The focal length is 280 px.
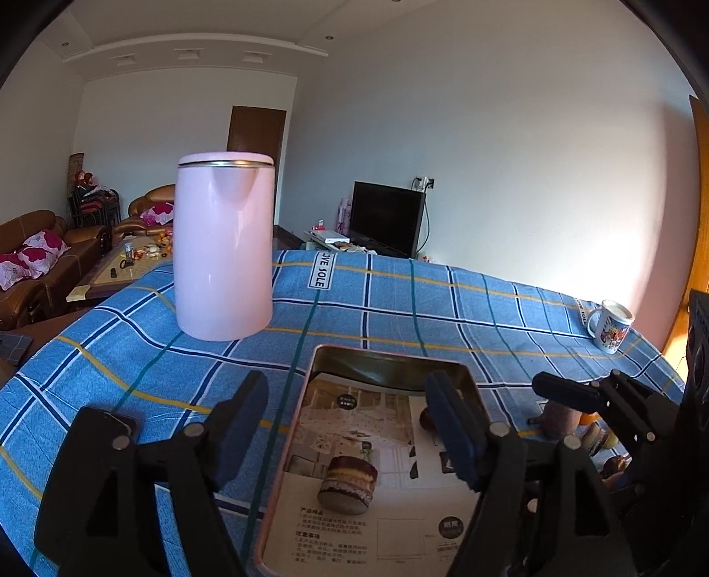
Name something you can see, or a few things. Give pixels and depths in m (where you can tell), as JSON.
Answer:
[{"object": "tall pink kettle", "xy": [222, 249], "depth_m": 0.267}, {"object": "metal tray", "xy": [381, 356], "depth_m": 0.248}, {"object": "brown fruit", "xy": [426, 421]}, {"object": "printed mug", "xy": [610, 325]}, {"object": "dark phone", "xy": [104, 428]}]

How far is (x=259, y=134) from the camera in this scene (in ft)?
11.84

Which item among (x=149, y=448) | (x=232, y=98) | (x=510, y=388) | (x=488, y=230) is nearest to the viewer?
(x=149, y=448)

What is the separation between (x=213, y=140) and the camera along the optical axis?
3.22 metres

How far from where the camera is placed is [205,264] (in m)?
0.27

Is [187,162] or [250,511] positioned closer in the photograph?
[250,511]

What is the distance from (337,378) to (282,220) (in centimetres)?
430.3

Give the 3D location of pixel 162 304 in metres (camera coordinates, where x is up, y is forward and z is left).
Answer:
(-0.018, 0.309, 0.265)

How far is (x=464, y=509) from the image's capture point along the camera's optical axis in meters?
0.14

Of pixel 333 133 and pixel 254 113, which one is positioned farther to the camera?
pixel 254 113

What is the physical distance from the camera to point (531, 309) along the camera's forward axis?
1.556ft

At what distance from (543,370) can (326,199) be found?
2917 millimetres

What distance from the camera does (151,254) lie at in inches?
56.55

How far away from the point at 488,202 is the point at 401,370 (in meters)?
1.47

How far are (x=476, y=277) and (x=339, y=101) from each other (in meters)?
2.96

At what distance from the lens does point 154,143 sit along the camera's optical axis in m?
2.67

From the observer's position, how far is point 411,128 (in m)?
1.79

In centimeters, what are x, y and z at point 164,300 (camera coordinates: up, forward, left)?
(-1.3, 31.7, 26.7)
